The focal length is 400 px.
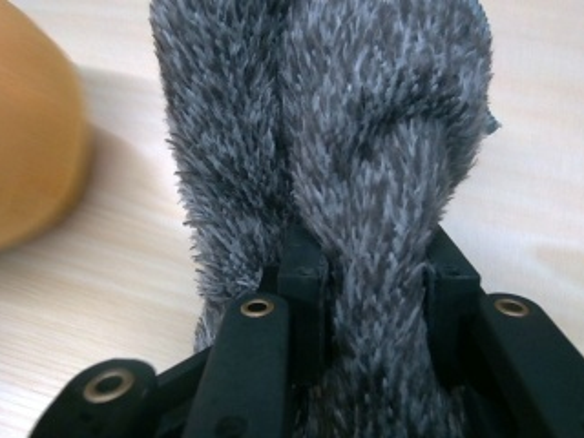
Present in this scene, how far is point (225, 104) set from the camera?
84 millimetres

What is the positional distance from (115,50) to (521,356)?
26.1 centimetres

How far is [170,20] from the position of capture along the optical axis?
8.1 centimetres

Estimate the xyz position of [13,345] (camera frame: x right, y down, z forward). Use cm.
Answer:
(-11.6, 5.3, 17.6)

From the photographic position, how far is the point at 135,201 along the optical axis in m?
0.199

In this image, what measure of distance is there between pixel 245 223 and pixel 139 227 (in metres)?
0.118

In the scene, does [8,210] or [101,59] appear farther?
[101,59]

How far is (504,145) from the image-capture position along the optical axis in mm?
191

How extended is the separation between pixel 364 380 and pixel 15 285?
179 millimetres

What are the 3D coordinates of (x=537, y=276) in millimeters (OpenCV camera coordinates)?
(107, 25, 164)

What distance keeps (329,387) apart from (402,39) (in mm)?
67

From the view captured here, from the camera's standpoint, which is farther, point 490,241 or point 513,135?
point 513,135

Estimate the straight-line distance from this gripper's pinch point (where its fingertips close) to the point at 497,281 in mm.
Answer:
91

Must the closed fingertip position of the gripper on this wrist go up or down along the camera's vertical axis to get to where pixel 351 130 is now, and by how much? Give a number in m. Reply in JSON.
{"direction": "up", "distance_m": 0.023}

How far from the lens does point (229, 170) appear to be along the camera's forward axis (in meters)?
0.088

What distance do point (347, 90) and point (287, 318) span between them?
0.141 ft

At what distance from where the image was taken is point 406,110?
75 mm

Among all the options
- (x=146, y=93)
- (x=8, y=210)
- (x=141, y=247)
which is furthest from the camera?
(x=146, y=93)

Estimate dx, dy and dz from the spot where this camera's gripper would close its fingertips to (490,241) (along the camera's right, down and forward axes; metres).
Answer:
(0.071, 0.004, 0.061)

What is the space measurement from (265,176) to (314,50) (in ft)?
0.092

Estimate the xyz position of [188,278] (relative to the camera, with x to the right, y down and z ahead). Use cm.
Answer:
(-4.5, 2.6, 18.0)

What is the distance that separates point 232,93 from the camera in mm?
84

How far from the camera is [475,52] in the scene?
74 millimetres

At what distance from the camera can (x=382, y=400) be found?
0.070 meters

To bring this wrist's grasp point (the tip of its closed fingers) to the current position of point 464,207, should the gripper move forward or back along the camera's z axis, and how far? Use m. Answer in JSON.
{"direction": "forward", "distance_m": 0.069}

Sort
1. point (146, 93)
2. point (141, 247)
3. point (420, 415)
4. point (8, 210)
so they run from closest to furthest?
point (420, 415)
point (8, 210)
point (141, 247)
point (146, 93)

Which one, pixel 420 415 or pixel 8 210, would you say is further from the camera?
pixel 8 210
